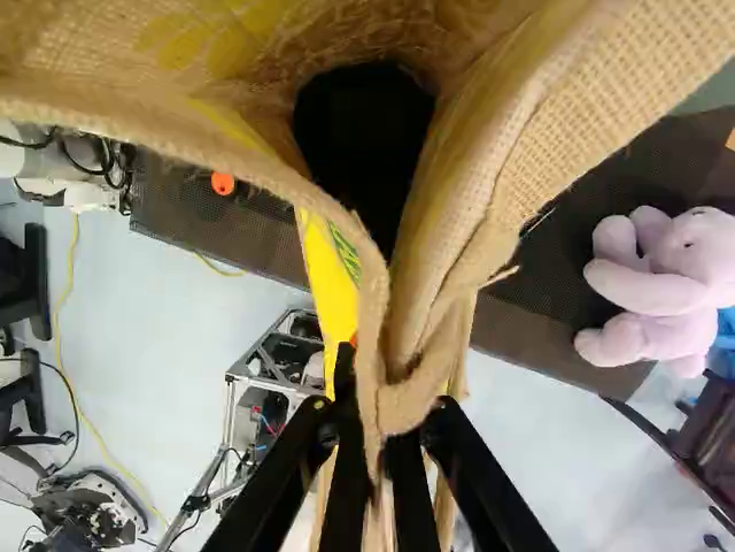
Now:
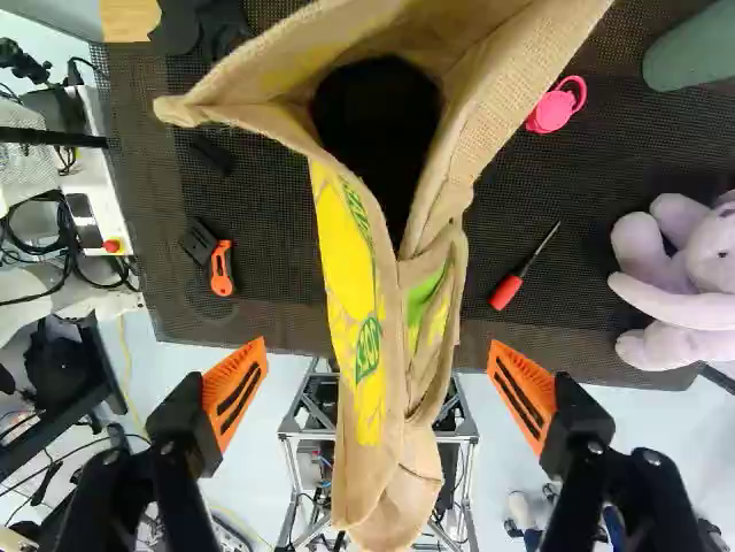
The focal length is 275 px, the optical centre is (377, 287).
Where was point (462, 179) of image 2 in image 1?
moved
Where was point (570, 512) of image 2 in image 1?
on the gripper
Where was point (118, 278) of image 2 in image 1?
[99, 168]
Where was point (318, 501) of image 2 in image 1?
[244, 466]
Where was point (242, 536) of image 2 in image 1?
[140, 508]
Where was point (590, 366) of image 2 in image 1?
[548, 357]
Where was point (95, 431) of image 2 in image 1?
[7, 353]
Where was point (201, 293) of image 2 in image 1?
[195, 188]
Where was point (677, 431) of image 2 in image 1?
[597, 476]
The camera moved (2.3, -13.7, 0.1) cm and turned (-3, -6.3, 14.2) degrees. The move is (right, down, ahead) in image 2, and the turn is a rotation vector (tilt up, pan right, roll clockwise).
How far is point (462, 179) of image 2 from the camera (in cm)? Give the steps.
In image 1: it moved, so can't triangulate
Estimated depth: about 15.6 cm
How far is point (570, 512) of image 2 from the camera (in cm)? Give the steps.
In image 1: it moves with the camera, so can't triangulate
Estimated depth: about 8.3 cm
